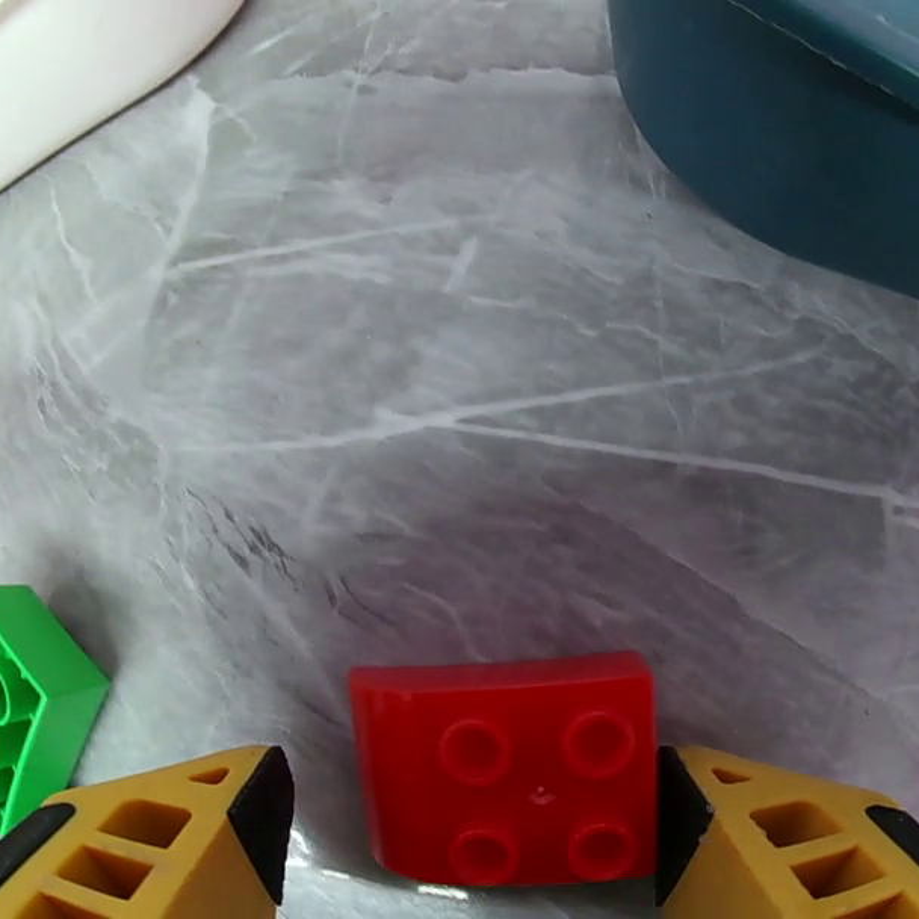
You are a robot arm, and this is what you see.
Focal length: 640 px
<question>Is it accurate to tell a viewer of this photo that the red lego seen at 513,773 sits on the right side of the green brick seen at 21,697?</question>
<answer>yes</answer>
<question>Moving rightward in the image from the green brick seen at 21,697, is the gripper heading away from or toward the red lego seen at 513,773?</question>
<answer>toward</answer>
